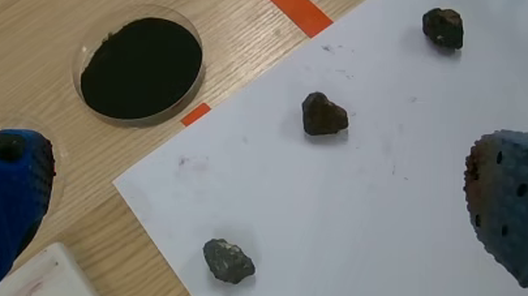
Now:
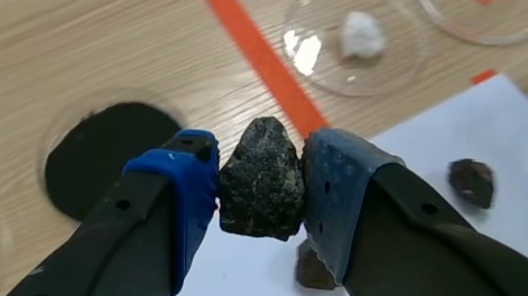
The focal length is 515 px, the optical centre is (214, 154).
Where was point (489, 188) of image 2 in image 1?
[458, 30]
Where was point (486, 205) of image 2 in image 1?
[459, 45]
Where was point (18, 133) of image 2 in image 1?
[53, 62]
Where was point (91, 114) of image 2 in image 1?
[110, 35]
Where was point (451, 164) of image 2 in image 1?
[423, 16]
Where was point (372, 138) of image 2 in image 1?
[353, 9]
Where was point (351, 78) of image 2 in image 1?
out of view
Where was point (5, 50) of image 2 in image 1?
out of view
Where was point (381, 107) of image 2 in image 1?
out of view
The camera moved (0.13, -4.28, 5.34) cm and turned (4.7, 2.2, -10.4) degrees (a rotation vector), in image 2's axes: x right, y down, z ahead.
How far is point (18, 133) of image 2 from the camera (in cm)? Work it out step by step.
In image 1: (53, 62)
Lens distortion: small
With the camera's turn undone = (53, 62) rotated by (-4.7, -2.2, 10.4) degrees = (49, 75)
Disparity in y = 75 - 133 = -58 px
Pixels from centre = 75 - 154 = -79 px
Depth = (focal length × move down - pixels from centre × move ahead) / disparity = (515 × (-4.28) - (-79) × 5.34) / (-58) = (-2204.2 - (-421.86)) / (-58) = -1782.34 / (-58) = 30.7 cm
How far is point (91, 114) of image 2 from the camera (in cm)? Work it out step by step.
In image 1: (110, 35)
Lens distortion: small
With the camera's turn undone = (110, 35) rotated by (-4.7, -2.2, 10.4) degrees = (111, 59)
Disparity in y = 59 - 114 = -55 px
Pixels from centre = 59 - 154 = -95 px
Depth = (focal length × move down - pixels from centre × move ahead) / disparity = (515 × (-4.28) - (-95) × 5.34) / (-55) = (-2204.2 - (-507.3)) / (-55) = -1696.9 / (-55) = 30.9 cm
